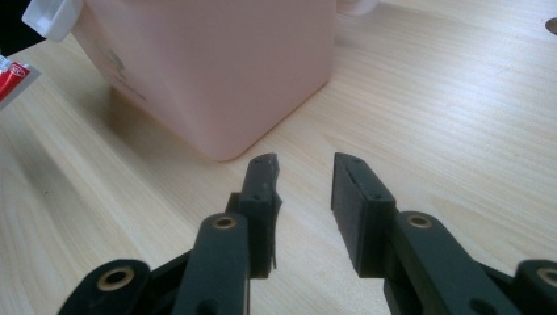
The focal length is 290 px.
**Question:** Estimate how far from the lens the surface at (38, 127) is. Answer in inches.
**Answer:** 10.9

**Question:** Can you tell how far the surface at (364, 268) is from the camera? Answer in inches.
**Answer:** 3.1

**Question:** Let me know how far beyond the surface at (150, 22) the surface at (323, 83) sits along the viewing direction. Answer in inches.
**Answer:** 4.9

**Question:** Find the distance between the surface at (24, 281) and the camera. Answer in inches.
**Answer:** 7.0

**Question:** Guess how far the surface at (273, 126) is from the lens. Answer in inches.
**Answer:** 9.1

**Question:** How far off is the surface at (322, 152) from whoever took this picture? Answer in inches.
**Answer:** 8.3

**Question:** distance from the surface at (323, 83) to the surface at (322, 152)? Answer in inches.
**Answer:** 3.0

